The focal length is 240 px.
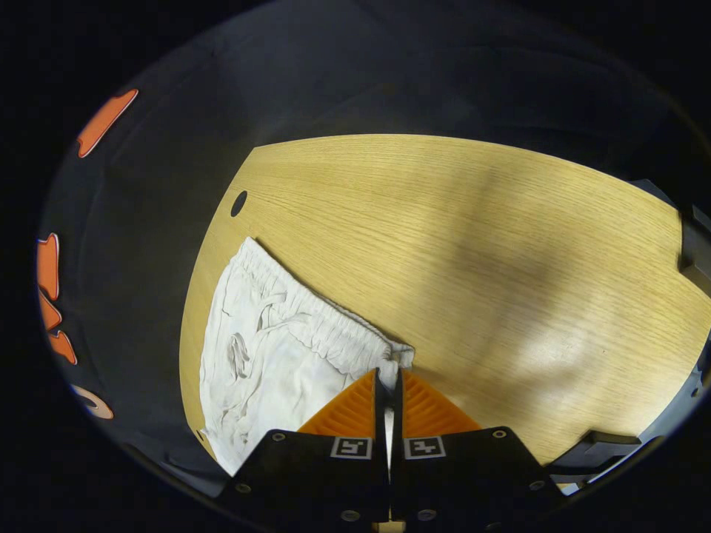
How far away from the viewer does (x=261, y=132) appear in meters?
0.463

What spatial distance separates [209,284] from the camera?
15.58 inches

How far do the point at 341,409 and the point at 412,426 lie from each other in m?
0.034

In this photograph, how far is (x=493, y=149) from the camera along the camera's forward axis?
0.144 metres

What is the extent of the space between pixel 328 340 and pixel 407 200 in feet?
0.460

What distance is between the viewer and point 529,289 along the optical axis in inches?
4.36

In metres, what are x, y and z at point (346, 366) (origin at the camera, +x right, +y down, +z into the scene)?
(-0.008, 0.083, 0.159)

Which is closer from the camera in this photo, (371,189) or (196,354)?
(371,189)

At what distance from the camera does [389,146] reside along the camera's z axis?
0.689ft

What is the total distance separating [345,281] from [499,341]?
127 mm

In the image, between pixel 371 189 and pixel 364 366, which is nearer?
pixel 364 366

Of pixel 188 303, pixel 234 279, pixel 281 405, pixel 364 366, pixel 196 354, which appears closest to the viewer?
pixel 364 366

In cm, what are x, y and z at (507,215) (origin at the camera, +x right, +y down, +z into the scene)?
(9.9, -4.0, 12.9)

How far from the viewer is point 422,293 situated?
15.2 centimetres

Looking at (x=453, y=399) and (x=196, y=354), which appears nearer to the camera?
(x=453, y=399)

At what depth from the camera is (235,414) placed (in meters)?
0.241

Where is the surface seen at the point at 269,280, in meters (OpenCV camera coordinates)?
(-0.094, 0.017, 0.248)

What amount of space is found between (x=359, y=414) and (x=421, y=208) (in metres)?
0.158

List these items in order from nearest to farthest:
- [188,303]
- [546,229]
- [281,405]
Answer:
[546,229]
[281,405]
[188,303]

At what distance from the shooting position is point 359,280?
186 mm

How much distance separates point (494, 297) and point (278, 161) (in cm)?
39.0

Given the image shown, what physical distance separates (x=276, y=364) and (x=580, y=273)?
260mm

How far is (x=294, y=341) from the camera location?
0.652ft
